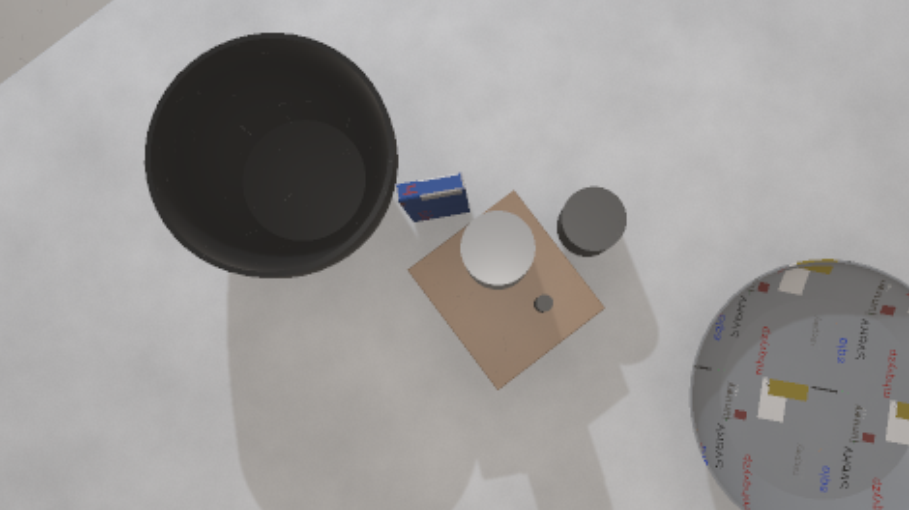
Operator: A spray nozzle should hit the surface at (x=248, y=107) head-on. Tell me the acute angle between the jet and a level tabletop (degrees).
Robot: 33 degrees
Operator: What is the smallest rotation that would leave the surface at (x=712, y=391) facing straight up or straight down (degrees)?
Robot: 22 degrees
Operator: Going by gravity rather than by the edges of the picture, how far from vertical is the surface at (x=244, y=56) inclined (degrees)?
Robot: 5 degrees
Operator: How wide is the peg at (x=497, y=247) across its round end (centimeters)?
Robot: 3.2 cm
